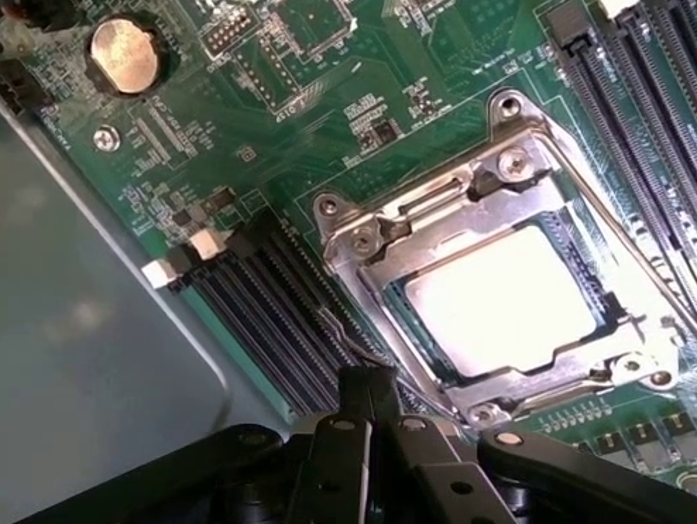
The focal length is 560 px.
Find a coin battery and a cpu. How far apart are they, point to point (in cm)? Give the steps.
Coin battery: at (124, 55), depth ≈ 15.1 cm
Cpu: at (508, 298), depth ≈ 15.4 cm
Gap in the image plane ≈ 12.5 cm
Depth gap = 15.4 - 15.1 = 0.3 cm
Straight-line distance = √(gap in the image plane² + depth gap²) = √(12.5² + 0.3²) = 12.5 cm
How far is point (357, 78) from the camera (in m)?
0.145
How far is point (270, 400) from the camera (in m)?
0.200
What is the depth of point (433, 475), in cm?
8.5
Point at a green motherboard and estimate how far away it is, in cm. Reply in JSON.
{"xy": [298, 9], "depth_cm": 14.1}
